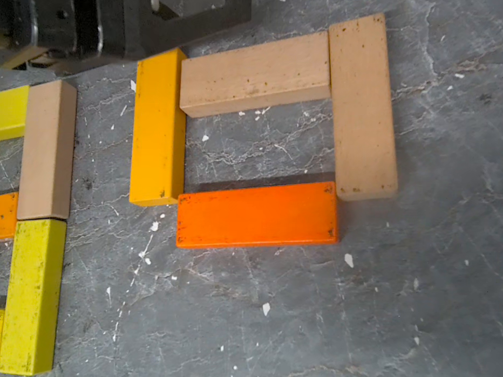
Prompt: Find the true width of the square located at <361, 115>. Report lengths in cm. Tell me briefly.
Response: The estimated width of the square located at <361, 115> is 10.7 cm.

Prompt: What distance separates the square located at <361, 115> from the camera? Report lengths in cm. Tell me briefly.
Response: In this image, the depth of the square located at <361, 115> is roughly 18.4 cm.

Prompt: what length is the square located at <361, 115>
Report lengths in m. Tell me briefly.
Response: At its longest, the square located at <361, 115> measures roughly 0.152 m.

